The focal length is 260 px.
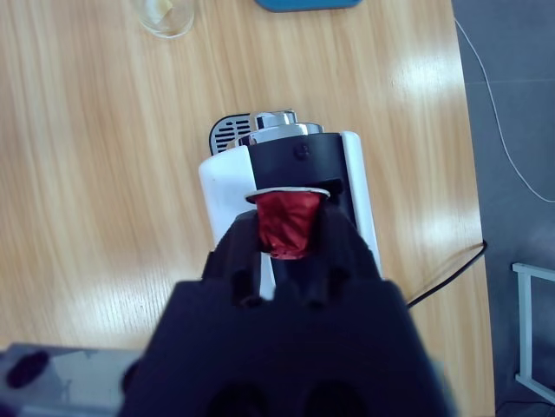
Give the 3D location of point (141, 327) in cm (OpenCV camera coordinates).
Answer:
(-17.6, 13.2, 31.6)

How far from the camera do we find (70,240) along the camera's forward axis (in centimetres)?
29.3

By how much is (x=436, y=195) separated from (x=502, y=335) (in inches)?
64.17

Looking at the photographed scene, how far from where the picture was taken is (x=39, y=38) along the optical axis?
27.2 centimetres

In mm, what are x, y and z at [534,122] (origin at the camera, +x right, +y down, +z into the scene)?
(1440, -562, 1438)

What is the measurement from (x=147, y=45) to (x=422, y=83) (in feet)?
1.25

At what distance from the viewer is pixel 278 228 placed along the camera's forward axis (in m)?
0.11

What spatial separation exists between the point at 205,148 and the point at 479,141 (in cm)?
156.0

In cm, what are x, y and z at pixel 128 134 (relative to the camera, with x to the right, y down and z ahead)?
(-18.2, -10.1, 30.1)

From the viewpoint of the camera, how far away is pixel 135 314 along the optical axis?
1.030 ft

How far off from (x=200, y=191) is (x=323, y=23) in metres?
0.28

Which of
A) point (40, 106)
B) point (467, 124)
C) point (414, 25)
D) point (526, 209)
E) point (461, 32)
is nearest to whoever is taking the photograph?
point (40, 106)

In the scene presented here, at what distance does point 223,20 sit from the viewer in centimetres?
31.8

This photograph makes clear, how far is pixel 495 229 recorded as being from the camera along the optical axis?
140.2cm

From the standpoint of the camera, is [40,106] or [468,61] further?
[468,61]

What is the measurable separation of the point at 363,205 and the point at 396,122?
11.83 inches

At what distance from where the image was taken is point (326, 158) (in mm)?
139

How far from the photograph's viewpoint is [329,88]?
1.167 feet

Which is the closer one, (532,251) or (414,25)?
(414,25)

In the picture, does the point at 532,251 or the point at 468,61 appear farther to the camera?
the point at 532,251

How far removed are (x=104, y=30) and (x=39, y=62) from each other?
0.260 ft

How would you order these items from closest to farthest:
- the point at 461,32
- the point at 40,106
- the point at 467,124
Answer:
the point at 40,106
the point at 467,124
the point at 461,32

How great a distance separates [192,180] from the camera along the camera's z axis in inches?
12.62
